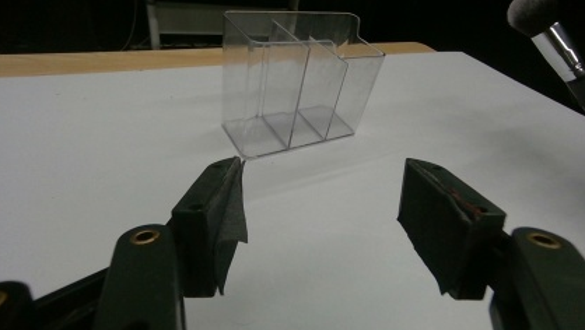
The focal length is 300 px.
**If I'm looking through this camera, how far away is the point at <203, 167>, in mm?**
241 mm

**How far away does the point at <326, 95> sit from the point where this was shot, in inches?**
10.0 in

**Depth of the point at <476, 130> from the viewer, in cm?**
37.3 cm

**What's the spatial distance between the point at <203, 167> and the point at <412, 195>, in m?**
0.183 m

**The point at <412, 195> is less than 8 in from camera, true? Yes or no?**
yes

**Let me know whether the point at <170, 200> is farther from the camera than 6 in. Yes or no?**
yes

